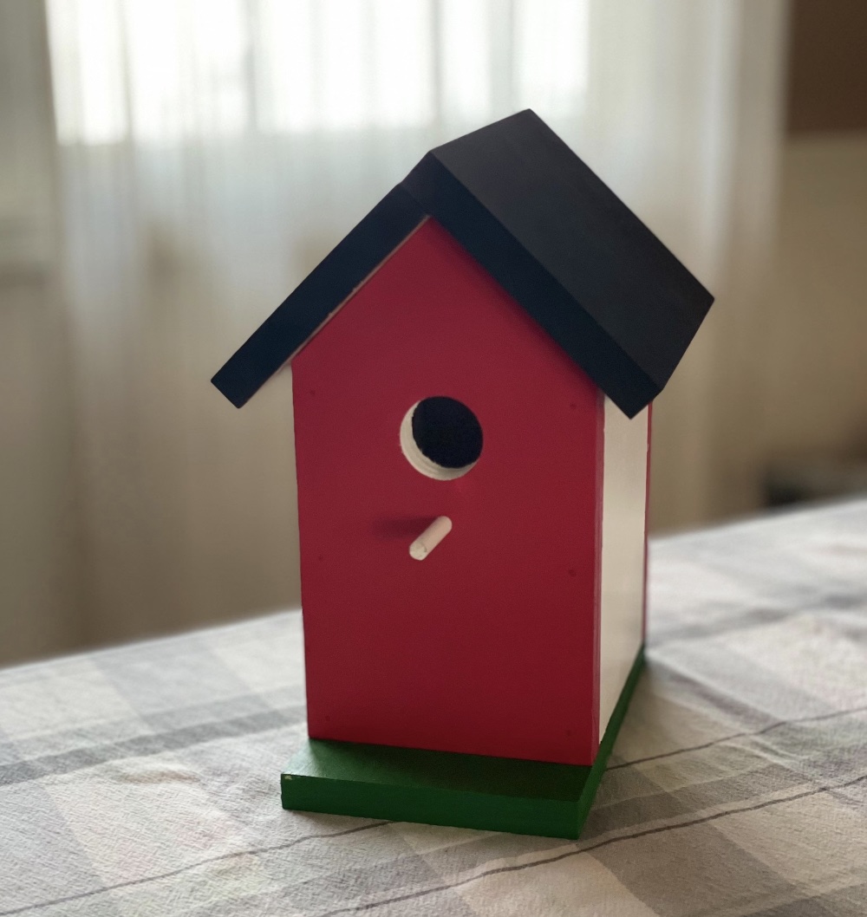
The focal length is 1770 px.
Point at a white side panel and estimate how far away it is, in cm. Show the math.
Location: (621, 552)
Edges: (599, 737), (624, 414)
Size in pixels = sqrt((624 - 599)^2 + (737 - 414)^2) = 324 px
Real size: about 11.8 cm
Depth = focal length * real size / size in pixels = 1770 * 11.8 / 324 = 64.5 cm
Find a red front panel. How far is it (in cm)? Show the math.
Location: (505, 517)
Edges: (421, 227), (472, 752)
Size in pixels = sqrt((472 - 421)^2 + (752 - 227)^2) = 527 px
Real size: about 18.0 cm
Depth = focal length * real size / size in pixels = 1770 * 18.0 / 527 = 60.5 cm
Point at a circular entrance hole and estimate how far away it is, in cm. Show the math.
Location: (440, 438)
Edges: (414, 404), (466, 472)
Size in pixels = sqrt((466 - 414)^2 + (472 - 404)^2) = 86 px
Real size: about 3.1 cm
Depth = focal length * real size / size in pixels = 1770 * 3.1 / 86 = 63.8 cm
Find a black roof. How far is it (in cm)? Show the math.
Location: (524, 253)
Edges: (323, 261), (712, 297)
Size in pixels = sqrt((712 - 323)^2 + (297 - 261)^2) = 391 px
Real size: about 13.0 cm
Depth = focal length * real size / size in pixels = 1770 * 13.0 / 391 = 58.8 cm
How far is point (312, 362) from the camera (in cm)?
60.3
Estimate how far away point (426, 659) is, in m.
0.62
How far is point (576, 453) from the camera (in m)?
0.58
